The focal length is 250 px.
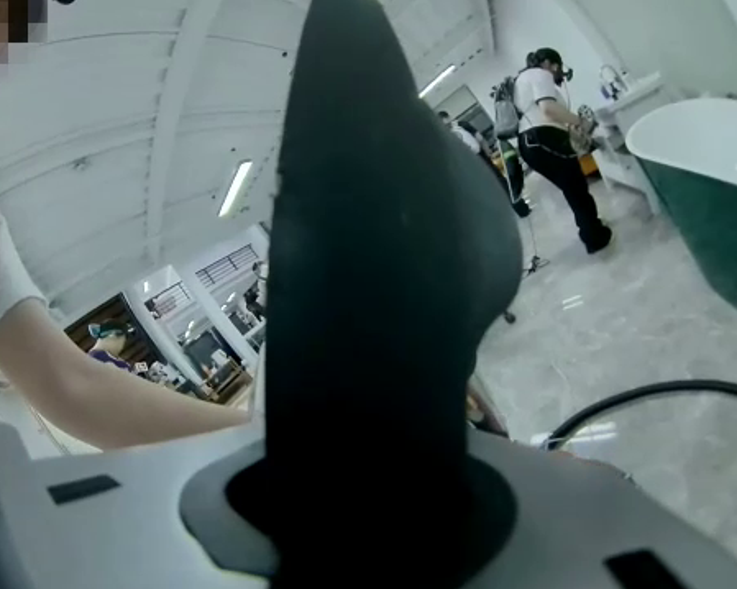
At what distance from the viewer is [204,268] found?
3.88 meters

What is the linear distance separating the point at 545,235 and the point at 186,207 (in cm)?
442.3

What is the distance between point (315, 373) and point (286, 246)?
3.3 cm

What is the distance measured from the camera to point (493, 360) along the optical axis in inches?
50.53

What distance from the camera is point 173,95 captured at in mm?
1245

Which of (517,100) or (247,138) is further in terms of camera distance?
(247,138)

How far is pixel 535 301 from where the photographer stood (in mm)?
1426

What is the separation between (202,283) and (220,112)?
2.88 metres

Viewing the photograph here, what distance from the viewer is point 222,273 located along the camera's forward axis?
403.3 centimetres

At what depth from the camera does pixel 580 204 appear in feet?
4.12

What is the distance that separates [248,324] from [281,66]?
12.548ft

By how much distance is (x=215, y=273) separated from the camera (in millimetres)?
3978

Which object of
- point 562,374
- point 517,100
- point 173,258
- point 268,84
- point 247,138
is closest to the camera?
point 562,374

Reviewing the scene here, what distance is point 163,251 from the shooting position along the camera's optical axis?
10.808 ft

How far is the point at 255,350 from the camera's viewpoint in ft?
12.89

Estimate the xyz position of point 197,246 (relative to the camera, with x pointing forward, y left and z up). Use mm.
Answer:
(3648, 2920, 803)

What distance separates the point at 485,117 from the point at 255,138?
4167mm

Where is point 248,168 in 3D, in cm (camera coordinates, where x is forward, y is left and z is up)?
(271.6, 151.5, 160.8)

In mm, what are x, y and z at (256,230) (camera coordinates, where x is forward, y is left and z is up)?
(4271, 2086, 1196)

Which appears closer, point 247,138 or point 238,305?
point 247,138

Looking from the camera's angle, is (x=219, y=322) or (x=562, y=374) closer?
(x=562, y=374)

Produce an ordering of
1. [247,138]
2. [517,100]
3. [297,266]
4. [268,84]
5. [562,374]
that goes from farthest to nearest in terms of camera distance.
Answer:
[247,138]
[268,84]
[517,100]
[562,374]
[297,266]

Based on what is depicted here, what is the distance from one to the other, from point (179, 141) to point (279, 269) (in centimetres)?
303.1
